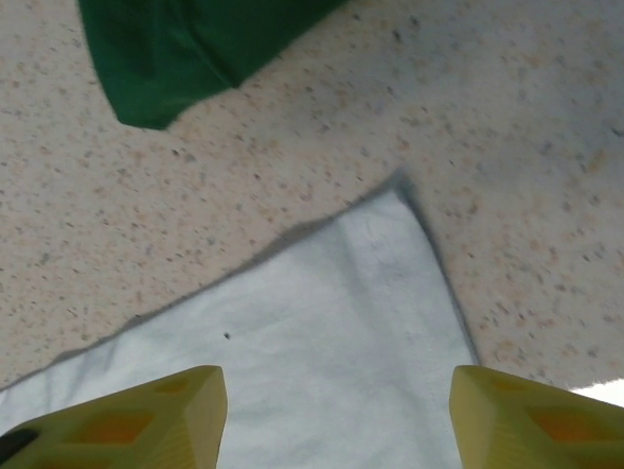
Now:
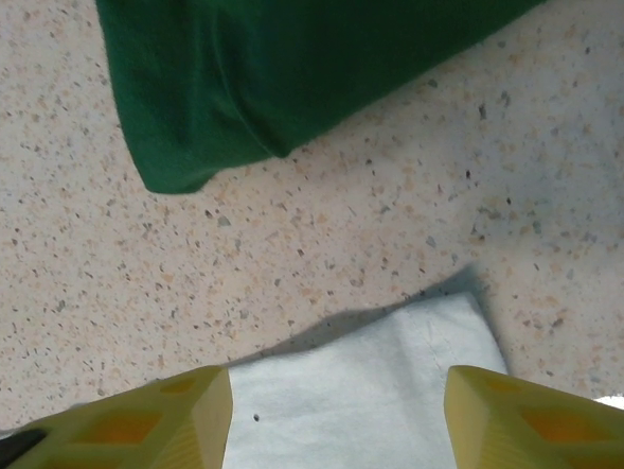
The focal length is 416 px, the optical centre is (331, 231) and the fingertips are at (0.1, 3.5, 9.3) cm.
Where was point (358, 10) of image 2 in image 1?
out of view
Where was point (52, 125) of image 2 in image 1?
[31, 89]
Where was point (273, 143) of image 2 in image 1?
[227, 72]
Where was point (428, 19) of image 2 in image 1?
out of view
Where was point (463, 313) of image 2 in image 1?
[394, 208]
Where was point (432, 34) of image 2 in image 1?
out of view
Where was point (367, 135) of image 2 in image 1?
[306, 67]
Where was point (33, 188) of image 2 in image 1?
[15, 150]
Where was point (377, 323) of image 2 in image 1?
[325, 228]
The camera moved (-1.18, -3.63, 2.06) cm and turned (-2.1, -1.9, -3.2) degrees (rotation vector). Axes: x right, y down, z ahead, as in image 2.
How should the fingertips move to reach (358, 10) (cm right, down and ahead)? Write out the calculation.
Same point in image 1: out of view, so can't triangulate
Estimated depth ≈ 9.9 cm
Right of the camera = (x - centre x) * depth / focal length = (358 - 331) * 9.9 / 416 = 0.6 cm
Down from the camera = (y - centre y) * depth / focal length = (10 - 231) * 9.9 / 416 = -5.3 cm
Offset = (right, down, depth) - fingertips = (0.6, -5.3, 9.9) - (0.1, 3.5, 9.3) = (0.5, -8.8, 0.6) cm
Would the fingertips close on that exact spot? no
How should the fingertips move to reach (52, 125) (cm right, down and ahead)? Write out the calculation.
Same point in image 1: (31, 89)
Lens distortion: small
Corrected for the turn = (31, 89) rotated by (2.1, 1.9, 3.2) degrees = (56, 59)
Disparity in y = 59 - 125 = -66 px
Pixels from centre = 59 - 231 = -172 px
Depth = (focal length * move down - pixels from centre * move ahead) / disparity = (416 * (-3.63) - (-172) * 2.06) / (-66) = (-1510.08 - (-354.32)) / (-66) = -1155.76 / (-66) = 17.5 cm
Right of the camera = (x - centre x) * depth / focal length = (52 - 331) * 17.5 / 416 = -11.7 cm
Down from the camera = (y - centre y) * depth / focal length = (125 - 231) * 17.5 / 416 = -4.5 cm
Offset = (right, down, depth) - fingertips = (-11.7, -4.5, 17.5) - (0.1, 3.5, 9.3) = (-11.8, -8.0, 8.2) cm
Would the fingertips close on that exact spot? no
